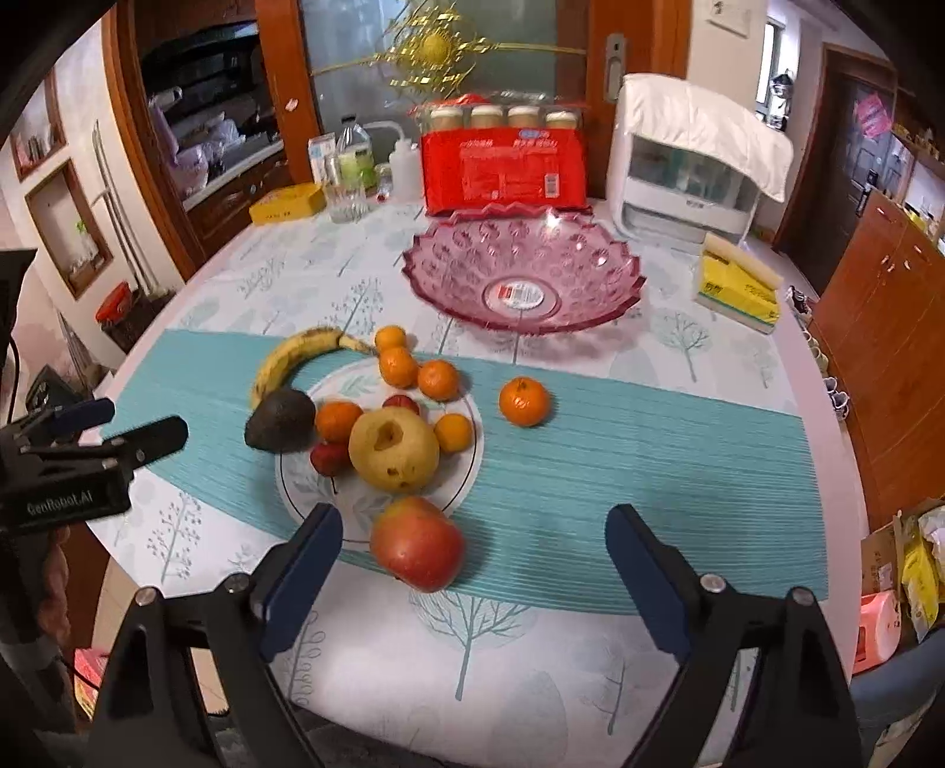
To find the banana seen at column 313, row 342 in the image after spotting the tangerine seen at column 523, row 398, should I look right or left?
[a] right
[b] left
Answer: [b] left
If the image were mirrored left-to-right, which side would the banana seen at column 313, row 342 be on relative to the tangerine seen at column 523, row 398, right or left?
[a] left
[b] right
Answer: [b] right
